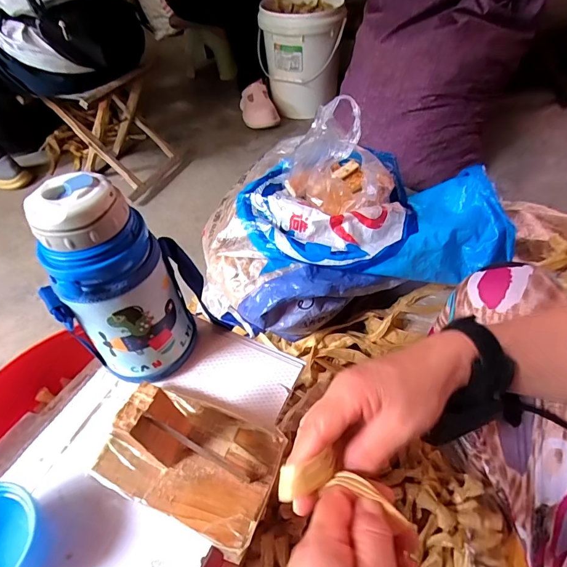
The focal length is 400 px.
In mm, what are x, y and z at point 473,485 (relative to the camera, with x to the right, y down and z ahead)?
(229, 242, 484)

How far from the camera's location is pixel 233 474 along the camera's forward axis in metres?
0.321

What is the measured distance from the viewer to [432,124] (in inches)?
41.08

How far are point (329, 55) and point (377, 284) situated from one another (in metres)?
0.906

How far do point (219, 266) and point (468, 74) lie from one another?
81.4cm

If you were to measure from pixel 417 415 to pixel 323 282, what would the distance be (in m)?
0.419

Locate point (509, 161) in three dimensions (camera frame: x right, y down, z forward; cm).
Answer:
(70.9, -38.4, 122.3)

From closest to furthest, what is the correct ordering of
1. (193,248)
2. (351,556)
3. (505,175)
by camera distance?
1. (351,556)
2. (193,248)
3. (505,175)

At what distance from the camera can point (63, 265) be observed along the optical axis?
28.5 cm

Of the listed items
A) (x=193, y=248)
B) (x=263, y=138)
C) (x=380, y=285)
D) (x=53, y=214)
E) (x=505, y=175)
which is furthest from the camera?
(x=263, y=138)

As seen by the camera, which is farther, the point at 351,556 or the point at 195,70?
the point at 195,70

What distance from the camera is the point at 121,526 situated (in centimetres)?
31.9

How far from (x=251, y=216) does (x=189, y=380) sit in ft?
1.264

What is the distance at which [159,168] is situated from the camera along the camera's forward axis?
1222 mm

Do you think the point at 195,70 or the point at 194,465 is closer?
the point at 194,465

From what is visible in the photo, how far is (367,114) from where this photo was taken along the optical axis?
1081 millimetres

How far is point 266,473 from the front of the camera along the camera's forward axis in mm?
321

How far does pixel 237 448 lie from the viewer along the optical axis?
0.334 meters

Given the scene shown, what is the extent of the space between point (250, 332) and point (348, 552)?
0.629 m

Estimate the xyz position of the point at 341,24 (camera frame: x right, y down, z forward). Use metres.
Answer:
(0.181, -0.801, 1.194)

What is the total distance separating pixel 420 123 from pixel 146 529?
1072 mm

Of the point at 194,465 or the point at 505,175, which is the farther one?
the point at 505,175

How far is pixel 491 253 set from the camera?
669 millimetres
